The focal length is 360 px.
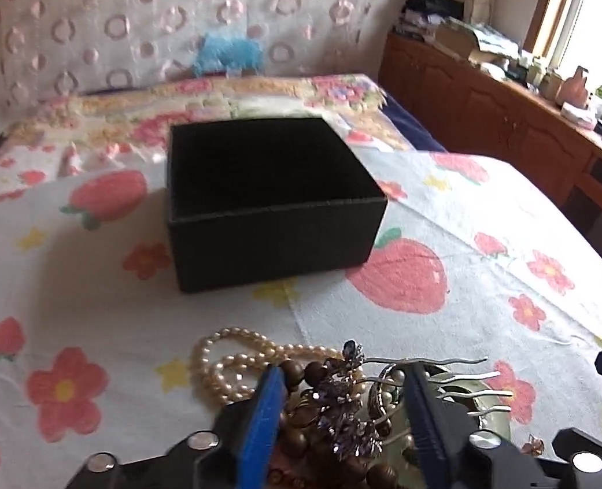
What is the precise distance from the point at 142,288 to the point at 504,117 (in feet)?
5.149

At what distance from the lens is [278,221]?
19.1cm

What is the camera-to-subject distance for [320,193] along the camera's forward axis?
28.5 cm

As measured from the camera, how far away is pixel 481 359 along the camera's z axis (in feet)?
0.639

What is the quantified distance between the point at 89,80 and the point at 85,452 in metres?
2.119

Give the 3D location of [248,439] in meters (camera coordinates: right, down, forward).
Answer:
(-0.014, 0.046, 0.075)

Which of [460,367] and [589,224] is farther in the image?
[589,224]

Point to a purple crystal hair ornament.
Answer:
(344,411)

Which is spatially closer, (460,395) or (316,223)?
(460,395)

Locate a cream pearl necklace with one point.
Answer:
[235,365]

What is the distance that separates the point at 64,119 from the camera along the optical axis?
0.971 metres

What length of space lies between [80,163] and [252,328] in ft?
2.749

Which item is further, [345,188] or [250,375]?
[345,188]

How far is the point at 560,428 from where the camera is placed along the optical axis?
15.7 cm

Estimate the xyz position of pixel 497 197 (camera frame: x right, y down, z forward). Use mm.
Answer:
(216, -58, 351)

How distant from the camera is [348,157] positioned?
0.249 meters

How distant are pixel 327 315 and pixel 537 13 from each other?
210.9 cm

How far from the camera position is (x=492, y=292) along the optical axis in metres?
0.240

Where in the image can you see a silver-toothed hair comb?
(467, 393)

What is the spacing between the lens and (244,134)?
0.277m

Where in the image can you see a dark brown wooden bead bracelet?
(373,481)
